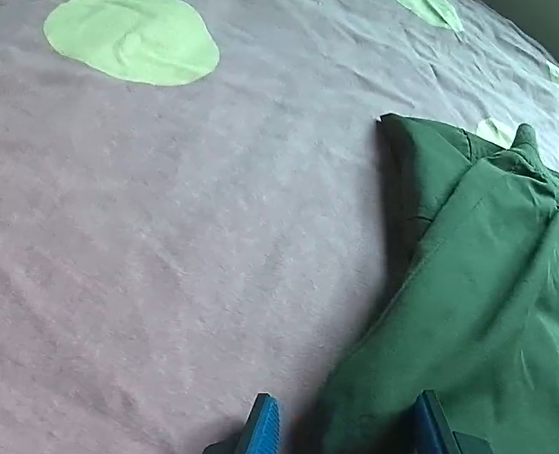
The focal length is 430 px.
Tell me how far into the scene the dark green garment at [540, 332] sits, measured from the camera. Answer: Around 14.7 centimeters.
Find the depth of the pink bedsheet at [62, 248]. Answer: I'd estimate 13.0 centimeters.
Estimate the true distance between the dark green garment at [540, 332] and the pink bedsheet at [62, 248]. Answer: ~18.2 centimeters
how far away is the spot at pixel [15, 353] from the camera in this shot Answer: It's 10.5 centimeters away.
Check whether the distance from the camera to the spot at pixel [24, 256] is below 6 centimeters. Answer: no
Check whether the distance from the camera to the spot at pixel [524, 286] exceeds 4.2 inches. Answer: yes
